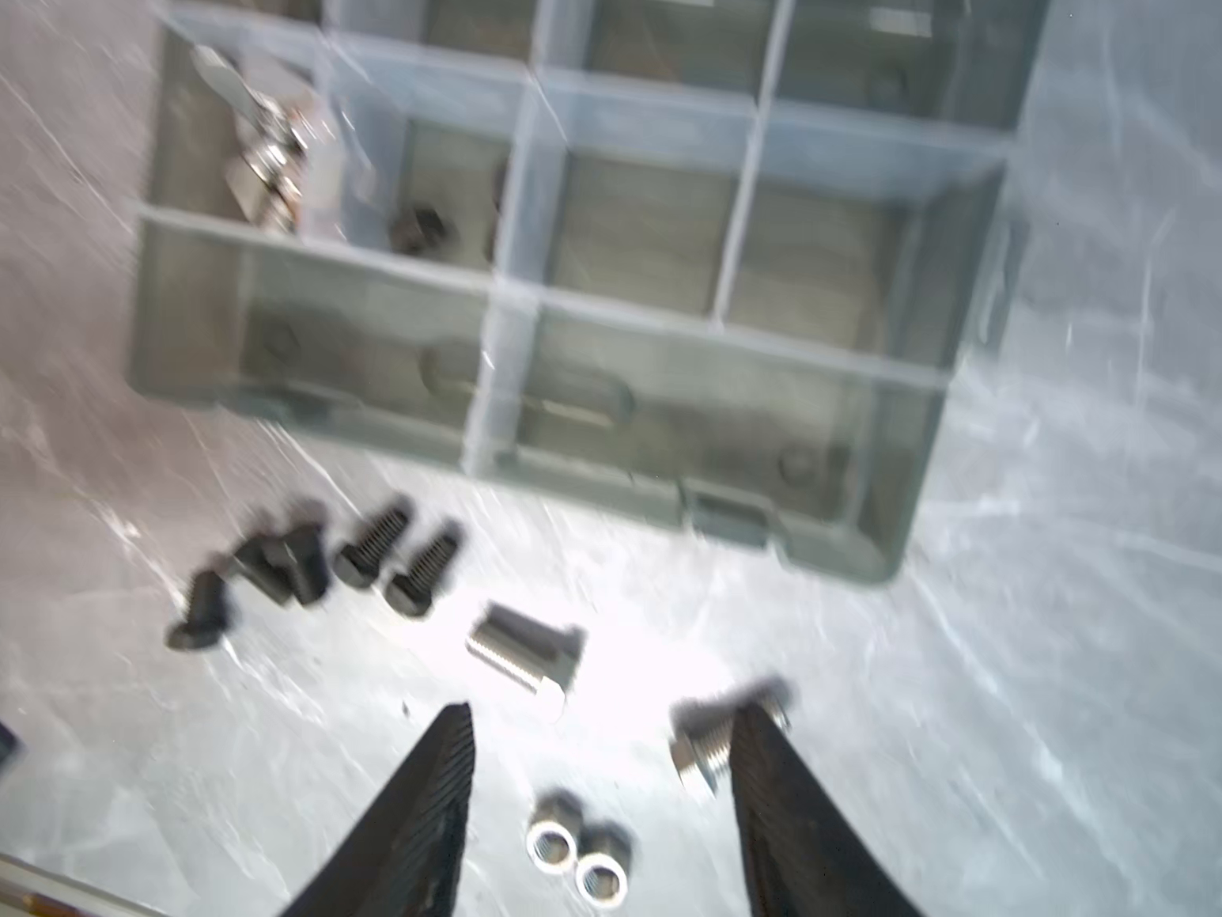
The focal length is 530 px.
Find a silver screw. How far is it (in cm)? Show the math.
Pixel: (541, 671)
Endpoints: (482, 621), (566, 693)
Span in the image = sqrt((566 - 482)**2 + (693 - 621)**2) = 111 px
Physical span ~ 4.8 cm
Distance = focal length * physical span / span in the image = 530 * 4.8 / 111 = 22.9 cm
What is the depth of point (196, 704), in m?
0.278
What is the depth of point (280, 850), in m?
0.277
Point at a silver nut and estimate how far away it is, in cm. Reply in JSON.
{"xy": [557, 820], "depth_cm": 24.3}
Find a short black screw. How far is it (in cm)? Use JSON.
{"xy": [357, 562], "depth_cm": 23.8}
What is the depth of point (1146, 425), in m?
0.203
